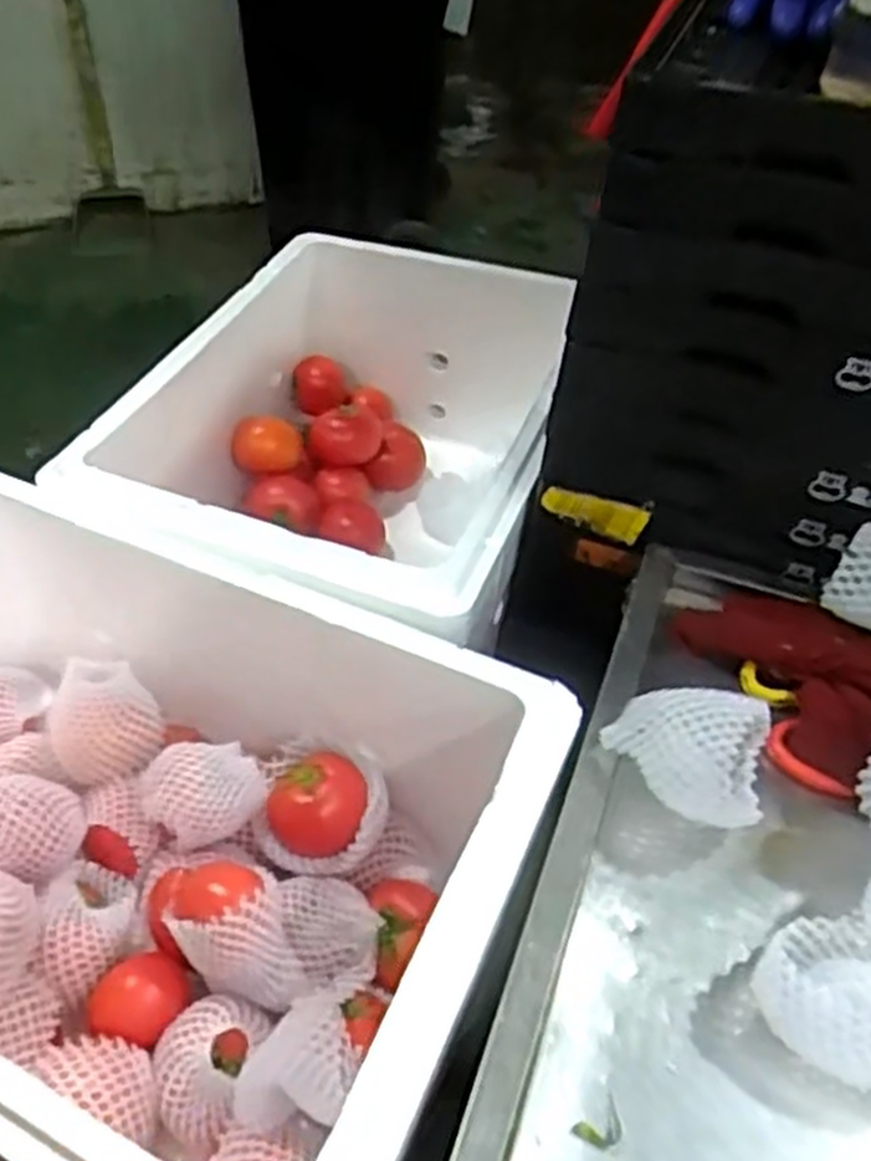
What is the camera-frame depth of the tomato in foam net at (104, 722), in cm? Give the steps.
Edges: (90, 659), (90, 787)
Real size across the view ≈ 9.8 cm
Size in pixels = 787 - 659 = 128 px
Focal length ≈ 960 px
Distance = focal length · real size / size in pixels = 960 · 9.8 / 128 = 73.5 cm
